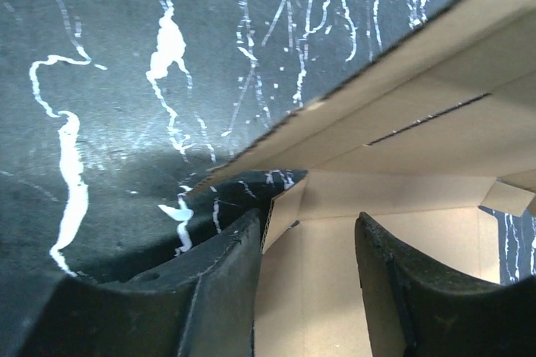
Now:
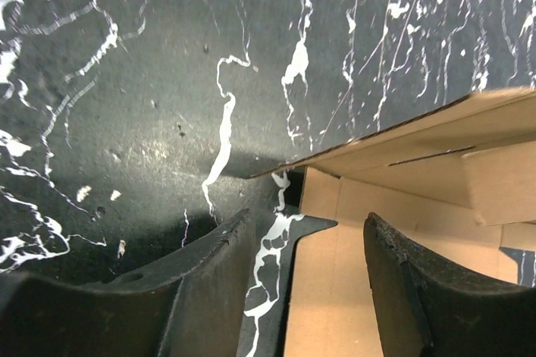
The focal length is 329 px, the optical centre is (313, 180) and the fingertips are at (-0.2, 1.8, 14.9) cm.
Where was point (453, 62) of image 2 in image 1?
[384, 10]
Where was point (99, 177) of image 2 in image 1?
out of view
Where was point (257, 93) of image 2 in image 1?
[112, 101]
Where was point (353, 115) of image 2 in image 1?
[265, 102]
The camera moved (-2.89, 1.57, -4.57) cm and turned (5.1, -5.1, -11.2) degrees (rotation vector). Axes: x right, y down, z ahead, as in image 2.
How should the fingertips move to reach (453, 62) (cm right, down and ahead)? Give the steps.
In image 1: (384, 10)
Lens distortion: small, but there's too little parallax to triangulate reliably
Depth by eye ≈ 27.3 cm
Right of the camera ≈ 11.8 cm
Down from the camera ≈ -9.9 cm
Offset = (right, down, depth) − fingertips = (11.8, -9.9, 27.3) − (-0.2, 1.8, 14.9) = (12.0, -11.7, 12.4) cm
Between the fingers? no
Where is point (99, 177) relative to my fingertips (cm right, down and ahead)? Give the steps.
In image 1: out of view, so can't triangulate
Depth by eye ≈ 14.0 cm
Right of the camera = (x − centre x) × depth / focal length = (99 − 313) × 14.0 / 329 = -9.1 cm
Down from the camera = (y − centre y) × depth / focal length = (177 − 180) × 14.0 / 329 = -0.1 cm
Offset = (right, down, depth) − fingertips = (-9.1, -0.1, 14.0) − (-0.2, 1.8, 14.9) = (-8.9, -1.9, -0.9) cm
Between the fingers? no
